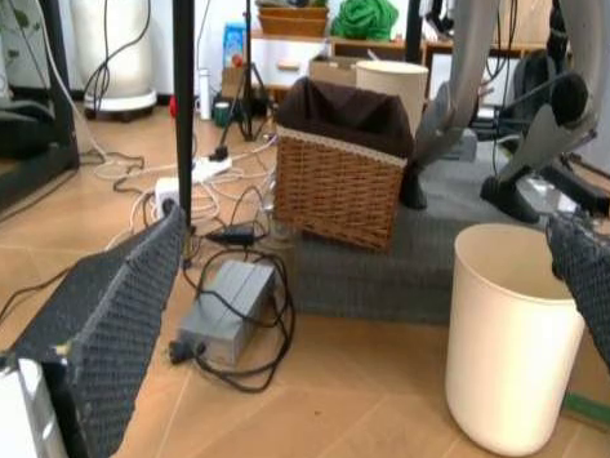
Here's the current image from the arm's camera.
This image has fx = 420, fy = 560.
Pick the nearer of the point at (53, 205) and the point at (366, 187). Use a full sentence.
The point at (53, 205) and the point at (366, 187) differ in depth, and the closer of them is the point at (366, 187).
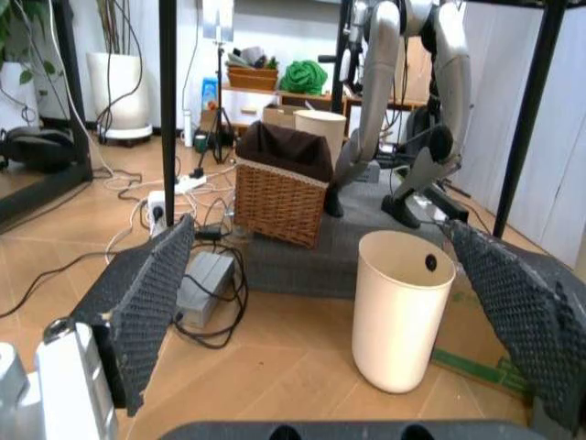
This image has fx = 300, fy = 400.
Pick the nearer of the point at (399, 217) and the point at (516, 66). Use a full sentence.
The point at (399, 217) and the point at (516, 66) differ in depth, and the closer of them is the point at (399, 217).
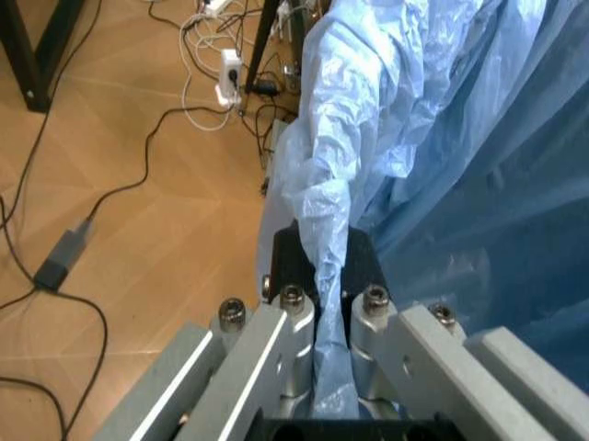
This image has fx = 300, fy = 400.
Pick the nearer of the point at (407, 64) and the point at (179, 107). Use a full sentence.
The point at (407, 64) and the point at (179, 107) differ in depth, and the closer of them is the point at (407, 64).
